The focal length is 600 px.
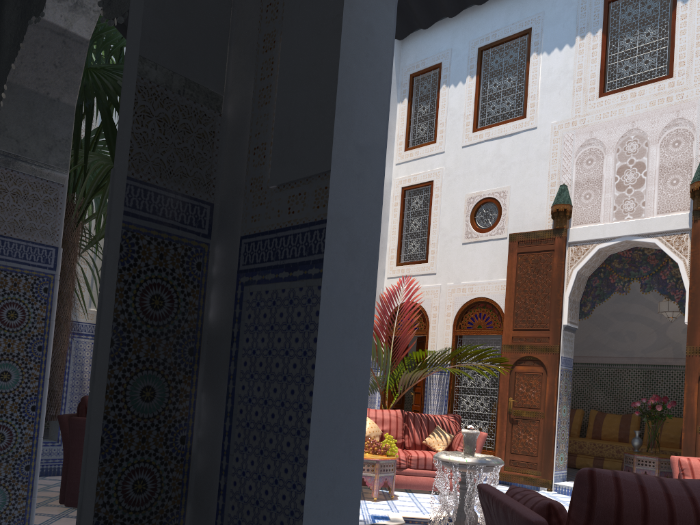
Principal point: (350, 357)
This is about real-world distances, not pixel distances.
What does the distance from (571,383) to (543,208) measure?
5.77 ft

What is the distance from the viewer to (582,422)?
782 centimetres

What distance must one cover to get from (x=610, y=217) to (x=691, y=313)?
1.17m

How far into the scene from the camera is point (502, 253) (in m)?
6.24

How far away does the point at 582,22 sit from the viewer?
5863 mm

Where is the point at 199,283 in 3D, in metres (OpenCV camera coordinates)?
(-0.40, -0.20, 1.59)

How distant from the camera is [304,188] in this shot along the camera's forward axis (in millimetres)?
1363

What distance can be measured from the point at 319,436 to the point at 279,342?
361 mm

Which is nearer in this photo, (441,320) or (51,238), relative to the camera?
(51,238)

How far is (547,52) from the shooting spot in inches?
240

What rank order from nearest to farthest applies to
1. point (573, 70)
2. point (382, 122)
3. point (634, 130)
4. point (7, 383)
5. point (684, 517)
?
point (382, 122)
point (684, 517)
point (7, 383)
point (634, 130)
point (573, 70)

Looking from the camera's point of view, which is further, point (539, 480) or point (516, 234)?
point (516, 234)

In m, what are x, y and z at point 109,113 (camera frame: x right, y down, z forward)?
(-1.05, -1.07, 2.62)

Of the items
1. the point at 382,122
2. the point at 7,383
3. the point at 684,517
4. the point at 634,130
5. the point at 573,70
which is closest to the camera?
the point at 382,122

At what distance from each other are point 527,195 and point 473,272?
95cm

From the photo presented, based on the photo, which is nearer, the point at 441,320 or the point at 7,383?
the point at 7,383

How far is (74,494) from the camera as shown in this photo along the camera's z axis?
350cm

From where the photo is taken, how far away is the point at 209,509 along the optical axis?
5.00ft

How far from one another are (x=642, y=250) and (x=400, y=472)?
305 centimetres

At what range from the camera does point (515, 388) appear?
5909mm

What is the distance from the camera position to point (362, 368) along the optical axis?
116 centimetres

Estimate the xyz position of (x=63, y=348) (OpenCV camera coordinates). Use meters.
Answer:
(-1.63, -0.05, 3.41)

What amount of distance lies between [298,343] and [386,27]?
2.19ft
